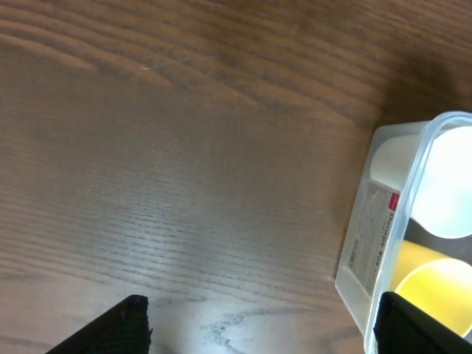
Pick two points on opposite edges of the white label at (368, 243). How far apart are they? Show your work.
Physical size ≈ 8.1 cm
Edge pixels: (358, 280), (385, 185)
Apparent size = √((385 - 358)² + (280 - 185)²) = 99 px
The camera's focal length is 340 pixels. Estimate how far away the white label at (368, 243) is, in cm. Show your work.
Depth = focal length · physical size / apparent size = 340 · 8.1 / 99 = 27.8 cm
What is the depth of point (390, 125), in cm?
29.5
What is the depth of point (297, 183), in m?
0.31
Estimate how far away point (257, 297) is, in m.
0.33
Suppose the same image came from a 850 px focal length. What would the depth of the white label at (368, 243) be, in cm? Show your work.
Depth = focal length · physical size / apparent size = 850 · 8.1 / 99 = 69.5 cm
